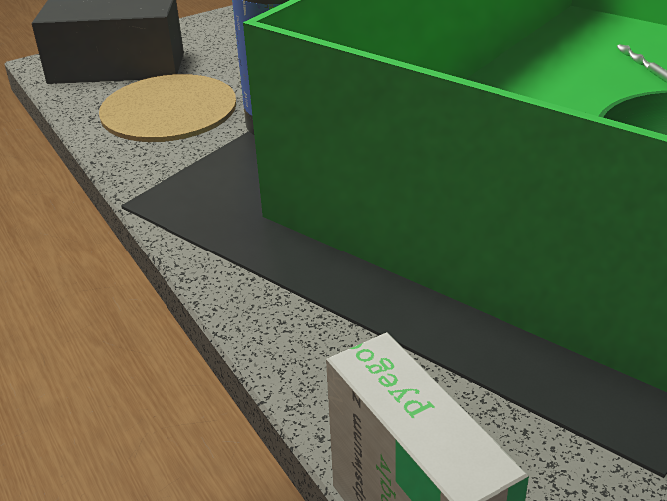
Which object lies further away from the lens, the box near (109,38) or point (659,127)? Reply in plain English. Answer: Between the box near (109,38) and point (659,127), the one lying at greater depth is the box near (109,38).
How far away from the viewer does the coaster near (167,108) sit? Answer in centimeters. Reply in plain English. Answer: The coaster near (167,108) is at a depth of 63.1 cm.
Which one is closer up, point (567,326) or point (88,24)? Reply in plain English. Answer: Between point (567,326) and point (88,24), the one that comes first in depth is point (567,326).
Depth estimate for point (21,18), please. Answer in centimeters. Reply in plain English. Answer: The camera is separated from point (21,18) by 263.8 cm.
